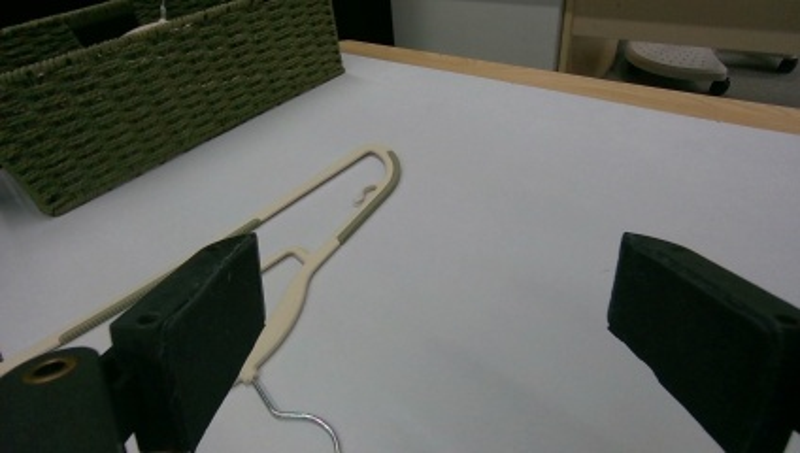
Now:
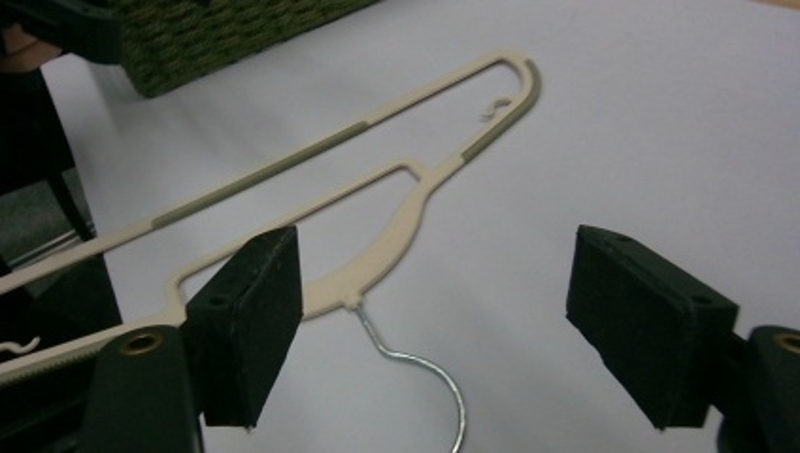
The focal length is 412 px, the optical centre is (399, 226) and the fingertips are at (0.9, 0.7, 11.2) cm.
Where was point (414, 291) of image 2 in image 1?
[301, 359]
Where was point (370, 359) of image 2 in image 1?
[266, 423]
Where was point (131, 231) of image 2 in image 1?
[38, 349]
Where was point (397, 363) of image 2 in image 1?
[288, 422]
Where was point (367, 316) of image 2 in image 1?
[262, 386]
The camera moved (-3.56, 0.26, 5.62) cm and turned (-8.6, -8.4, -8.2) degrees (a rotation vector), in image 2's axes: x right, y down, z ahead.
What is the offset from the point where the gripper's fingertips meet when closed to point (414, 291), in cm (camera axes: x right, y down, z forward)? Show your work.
In image 1: (301, 359)
Lens distortion: small
Corrected for the turn = (301, 359) rotated by (8.6, 8.4, 8.2) degrees = (353, 281)
Parallax in x = 353 − 414 = -61 px
Pixels from centre = 353 − 399 = -46 px
Depth = (focal length × move right − pixels from centre × move ahead) / parallax = (412 × (-3.56) − (-46) × 5.62) / (-61) = (-1466.72 − (-258.52)) / (-61) = -1208.2 / (-61) = 19.8 cm
Right of the camera = (x − centre x) × depth / focal length = (414 − 399) × 19.8 / 412 = 0.7 cm
Down from the camera = (y − centre y) × depth / focal length = (291 − 226) × 19.8 / 412 = 3.1 cm
Offset = (right, down, depth) − fingertips = (0.7, 3.1, 19.8) − (0.9, 0.7, 11.2) = (-0.2, 2.4, 8.6) cm
Between the fingers? no
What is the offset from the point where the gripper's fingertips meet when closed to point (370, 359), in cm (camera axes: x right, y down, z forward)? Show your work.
In image 1: (266, 423)
Lens distortion: small
Corrected for the turn = (266, 423) rotated by (8.6, 8.4, 8.2) degrees = (315, 331)
Parallax in x = 315 − 370 = -55 px
Pixels from centre = 315 − 399 = -84 px
Depth = (focal length × move right − pixels from centre × move ahead) / parallax = (412 × (-3.56) − (-84) × 5.62) / (-55) = (-1466.72 − (-472.08)) / (-55) = -994.64 / (-55) = 18.1 cm
Right of the camera = (x − centre x) × depth / focal length = (370 − 399) × 18.1 / 412 = -1.3 cm
Down from the camera = (y − centre y) × depth / focal length = (359 − 226) × 18.1 / 412 = 5.8 cm
Offset = (right, down, depth) − fingertips = (-1.3, 5.8, 18.1) − (0.9, 0.7, 11.2) = (-2.2, 5.1, 6.9) cm
Between the fingers? no
